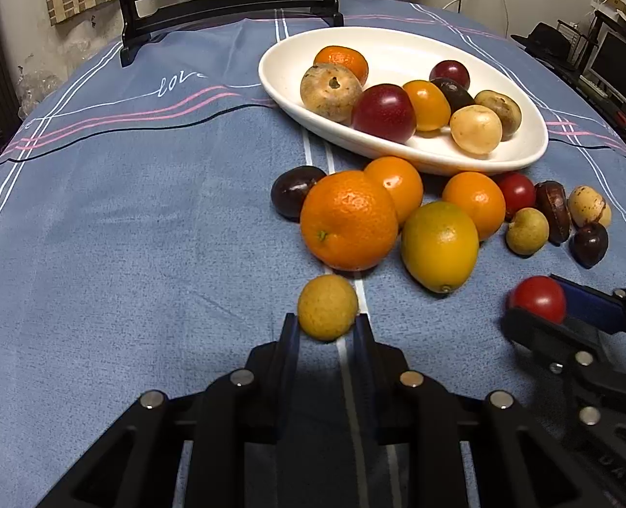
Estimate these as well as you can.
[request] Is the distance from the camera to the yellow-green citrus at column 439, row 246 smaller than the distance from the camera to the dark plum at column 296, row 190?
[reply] yes
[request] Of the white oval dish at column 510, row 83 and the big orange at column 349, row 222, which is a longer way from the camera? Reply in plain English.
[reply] From the camera's viewpoint, the farther of the white oval dish at column 510, row 83 and the big orange at column 349, row 222 is the white oval dish.
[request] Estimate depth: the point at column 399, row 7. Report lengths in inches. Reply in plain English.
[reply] The distance between the lens and the point at column 399, row 7 is 17.6 inches.
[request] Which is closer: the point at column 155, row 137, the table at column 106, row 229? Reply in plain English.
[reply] Between the point at column 155, row 137 and the table at column 106, row 229, the one more in the foreground is the table at column 106, row 229.
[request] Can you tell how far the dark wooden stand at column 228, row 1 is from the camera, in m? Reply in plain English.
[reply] Relative to the camera, the dark wooden stand at column 228, row 1 sits at a depth of 0.342 metres.
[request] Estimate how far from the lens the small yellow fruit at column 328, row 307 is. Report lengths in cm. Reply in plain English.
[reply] Relative to the camera, the small yellow fruit at column 328, row 307 sits at a depth of 11.4 centimetres.
